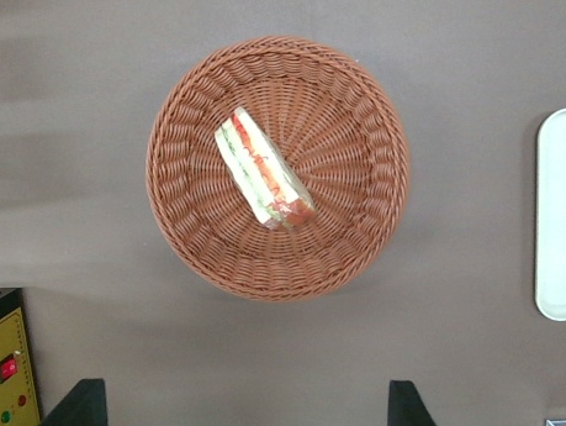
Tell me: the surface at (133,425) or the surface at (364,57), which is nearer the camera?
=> the surface at (364,57)
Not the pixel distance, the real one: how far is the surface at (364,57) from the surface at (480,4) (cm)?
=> 14.2 centimetres
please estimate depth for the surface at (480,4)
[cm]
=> 55.0 centimetres
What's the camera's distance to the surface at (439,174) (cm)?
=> 58.3 centimetres
